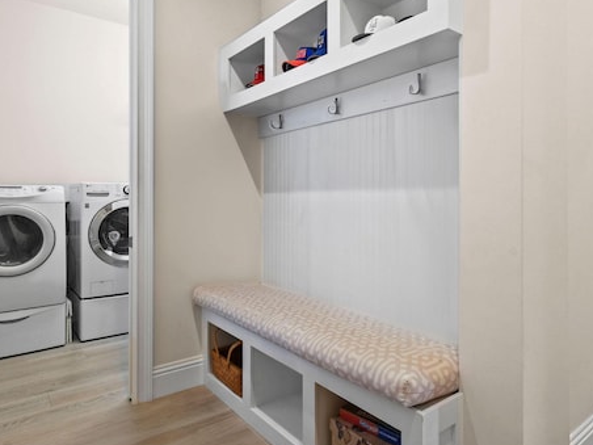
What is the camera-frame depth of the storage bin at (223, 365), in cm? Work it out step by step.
Edge pixels: (210, 325), (240, 396)
Actual size parallel to the image plane ≈ 41.4 cm
Apparent size = √((240 − 210)² + (396 − 325)²) = 77 px
Focal length ≈ 420 px
Depth = focal length × actual size / apparent size = 420 × 41.4 / 77 = 225.8 cm
